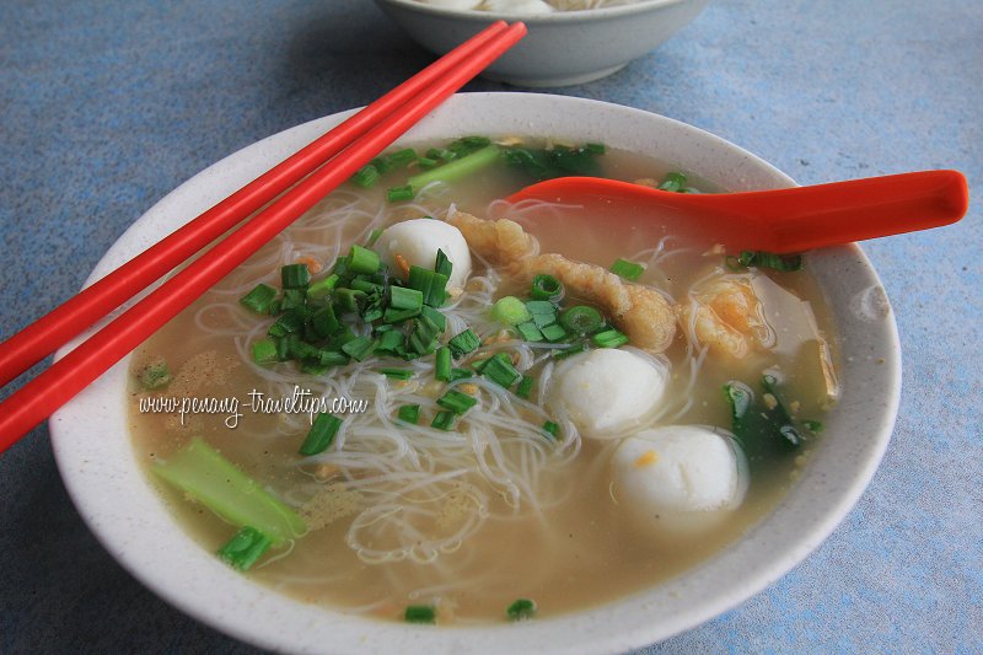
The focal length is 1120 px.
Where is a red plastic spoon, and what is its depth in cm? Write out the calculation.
Pixel: (778, 208)
Opposite edges: (513, 200), (966, 208)
Span in the image = sqrt((966 - 513)^2 + (208 - 200)^2) = 453 px
Physical span ≈ 12.3 cm
Depth = focal length * physical span / span in the image = 1120 * 12.3 / 453 = 30.4 cm
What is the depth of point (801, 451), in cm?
26.6
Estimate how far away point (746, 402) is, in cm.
28.2
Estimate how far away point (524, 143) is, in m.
0.363
